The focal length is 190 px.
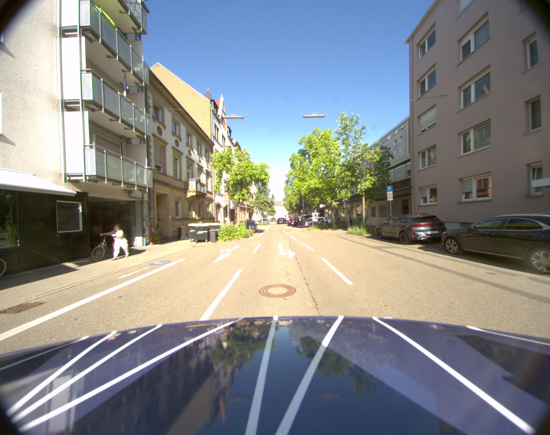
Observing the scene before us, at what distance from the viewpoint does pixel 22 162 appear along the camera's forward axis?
622cm

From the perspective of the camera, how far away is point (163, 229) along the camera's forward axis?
1428 centimetres

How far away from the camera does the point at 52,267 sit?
6.98 m

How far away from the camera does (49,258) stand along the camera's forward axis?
6859mm

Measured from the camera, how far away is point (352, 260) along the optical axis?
7373 mm

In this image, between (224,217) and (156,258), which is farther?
(224,217)

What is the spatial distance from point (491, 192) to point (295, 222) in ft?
87.0

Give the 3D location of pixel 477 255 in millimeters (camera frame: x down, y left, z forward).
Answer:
(1213, -6771, 6505)

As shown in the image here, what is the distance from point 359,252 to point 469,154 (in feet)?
30.7

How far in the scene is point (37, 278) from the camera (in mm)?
6104

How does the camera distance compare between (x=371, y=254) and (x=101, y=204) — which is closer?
(x=371, y=254)

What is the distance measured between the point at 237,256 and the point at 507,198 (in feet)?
43.1

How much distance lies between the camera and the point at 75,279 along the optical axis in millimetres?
6055

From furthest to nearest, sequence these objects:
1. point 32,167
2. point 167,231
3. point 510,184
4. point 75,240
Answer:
1. point 167,231
2. point 510,184
3. point 75,240
4. point 32,167

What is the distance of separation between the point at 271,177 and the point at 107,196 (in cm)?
1021

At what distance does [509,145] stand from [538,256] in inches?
291

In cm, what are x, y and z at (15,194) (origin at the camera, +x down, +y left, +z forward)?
(-64, 665, 492)

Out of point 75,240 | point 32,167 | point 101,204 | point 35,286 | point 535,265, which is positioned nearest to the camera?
point 535,265

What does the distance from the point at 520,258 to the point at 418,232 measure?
4206mm

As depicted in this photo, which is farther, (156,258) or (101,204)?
(101,204)

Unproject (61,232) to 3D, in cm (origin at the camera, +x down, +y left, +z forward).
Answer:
(47, 824, 741)

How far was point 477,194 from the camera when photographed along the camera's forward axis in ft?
35.8

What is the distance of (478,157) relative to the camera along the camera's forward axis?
415 inches
